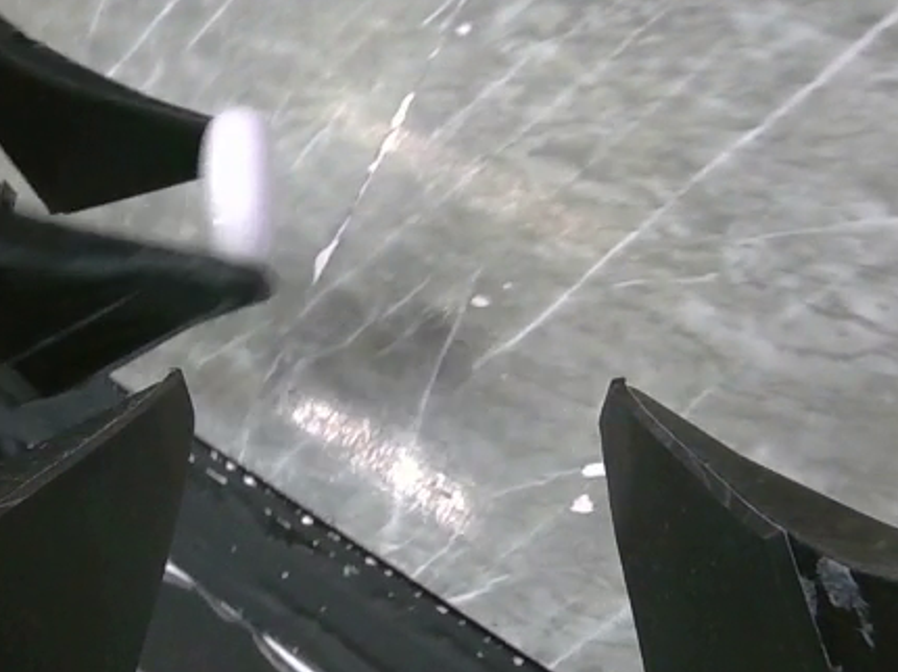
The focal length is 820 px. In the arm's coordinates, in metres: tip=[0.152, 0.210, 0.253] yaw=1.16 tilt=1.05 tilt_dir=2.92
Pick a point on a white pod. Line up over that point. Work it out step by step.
White pod: at (234, 151)
Where the gripper would land: (583, 415)
Error right in the image ≈ -0.079 m
Error up in the image ≈ 0.078 m
Image right, in the arm's axes = (cos(yaw), sin(yaw)) = (cos(1.16), sin(1.16)) = (0.399, 0.917)
Image up, in the arm's axes = (-sin(yaw), cos(yaw)) = (-0.917, 0.399)
Move = error right · image right + error up · image up = -0.079 · (0.399, 0.917) + 0.078 · (-0.917, 0.399) = (-0.103, -0.041) m
Target = tip + move = (0.152, 0.210) + (-0.103, -0.041) = (0.049, 0.169) m
Distance to move = √((-0.103)² + (-0.041)²) = 0.111 m
Lined up before moving (within 0.02 m)? 0.111 ≥ 0.02, so no
